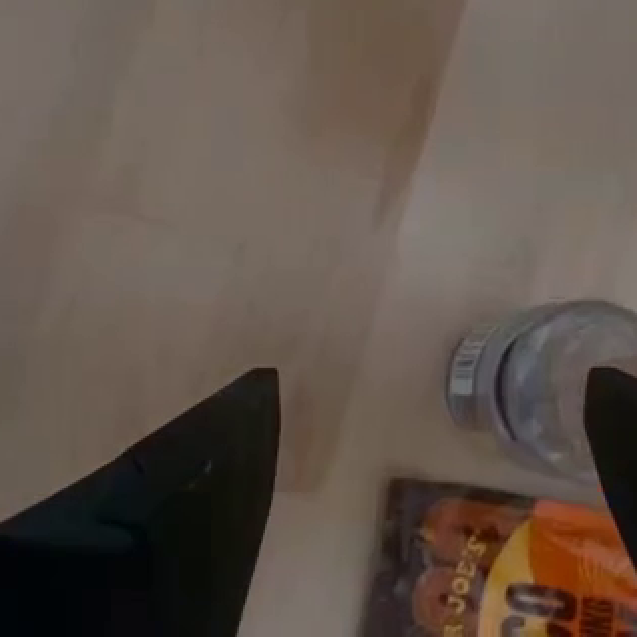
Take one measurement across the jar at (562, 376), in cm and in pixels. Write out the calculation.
Actual size: about 3.8 cm
Edge pixels: (501, 438), (627, 312)
Apparent size = sqrt((627 - 501)^2 + (438 - 312)^2) = 178 px
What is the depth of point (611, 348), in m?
0.124
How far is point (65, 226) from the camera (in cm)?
16.8
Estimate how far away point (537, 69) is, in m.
0.195
